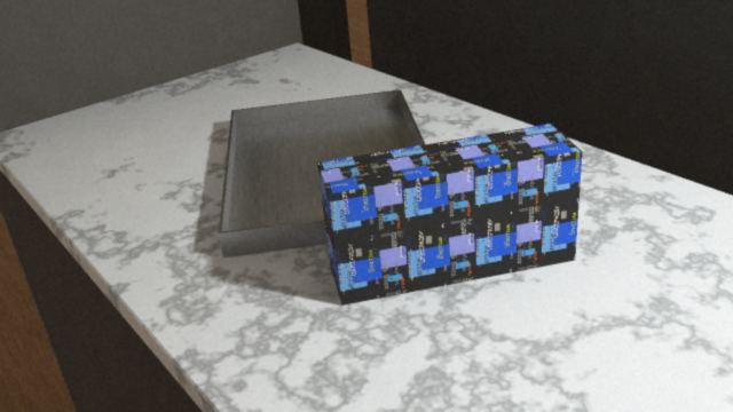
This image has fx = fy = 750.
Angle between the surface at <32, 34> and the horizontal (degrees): 90
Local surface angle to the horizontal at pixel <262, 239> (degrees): 90
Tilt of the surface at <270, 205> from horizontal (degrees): 0
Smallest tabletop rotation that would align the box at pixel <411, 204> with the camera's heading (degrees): 81
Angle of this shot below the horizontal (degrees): 30
